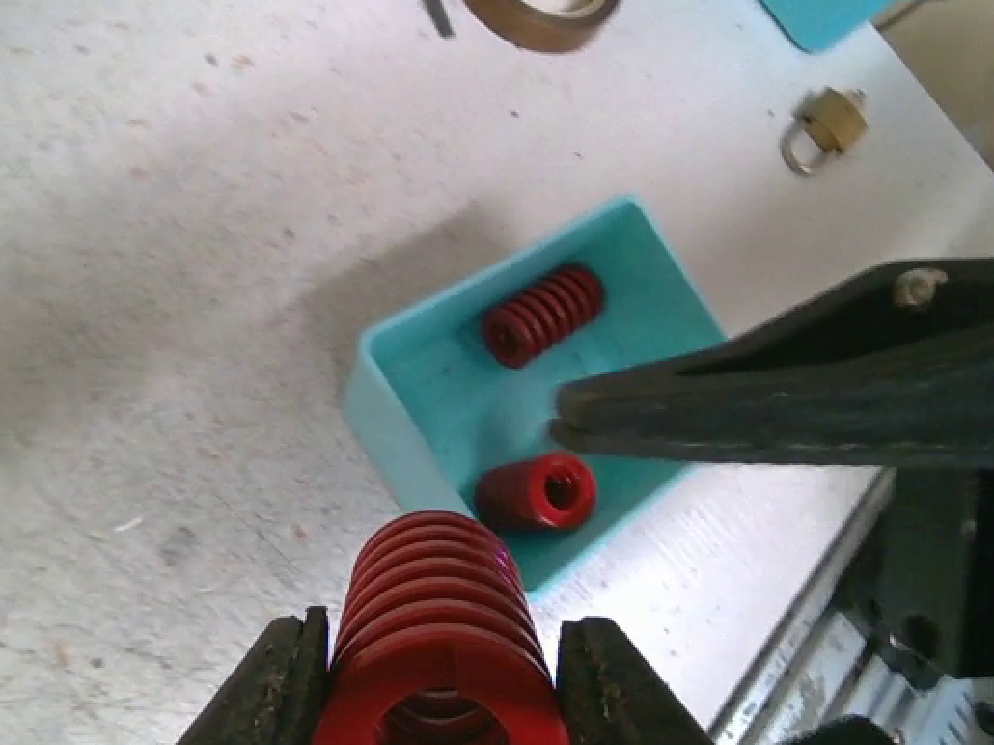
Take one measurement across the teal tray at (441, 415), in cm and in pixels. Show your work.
True size ≈ 15.1 cm
Edge pixels: (369, 454), (672, 255)
Apparent size = √((672 − 369)² + (454 − 255)²) = 363 px
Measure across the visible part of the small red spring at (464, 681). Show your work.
True size ≈ 2.5 cm
Edge pixels: (332, 681), (551, 681)
Apparent size = 551 − 332 = 219 px
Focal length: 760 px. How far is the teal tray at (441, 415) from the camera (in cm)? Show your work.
Distance = focal length × true size ÷ apparent size = 760 × 15.1 ÷ 363 = 31.6 cm
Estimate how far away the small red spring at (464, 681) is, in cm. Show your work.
Distance = focal length × true size ÷ apparent size = 760 × 2.5 ÷ 219 = 8.7 cm
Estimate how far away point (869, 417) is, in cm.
8.7
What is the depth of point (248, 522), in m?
0.295
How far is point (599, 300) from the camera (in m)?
0.342
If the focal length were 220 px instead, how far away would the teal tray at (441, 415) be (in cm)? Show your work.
Distance = focal length × true size ÷ apparent size = 220 × 15.1 ÷ 363 = 9.2 cm
